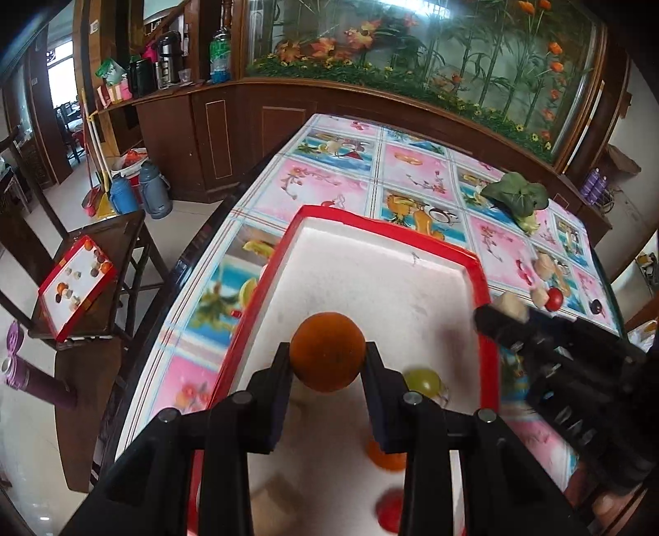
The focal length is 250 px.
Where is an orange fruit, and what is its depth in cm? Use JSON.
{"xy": [328, 345], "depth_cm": 9.8}
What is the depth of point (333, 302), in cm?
21.6
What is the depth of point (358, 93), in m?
0.881
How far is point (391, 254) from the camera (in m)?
0.258
